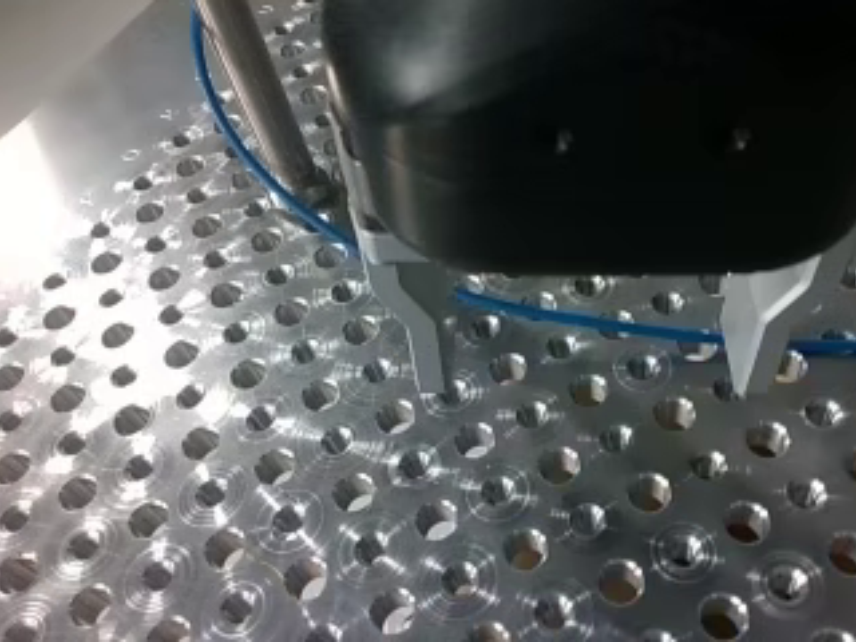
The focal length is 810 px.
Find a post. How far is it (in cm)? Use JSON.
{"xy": [263, 102], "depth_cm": 20.1}
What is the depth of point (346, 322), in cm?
20.5
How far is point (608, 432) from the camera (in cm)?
17.9
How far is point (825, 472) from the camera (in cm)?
16.8
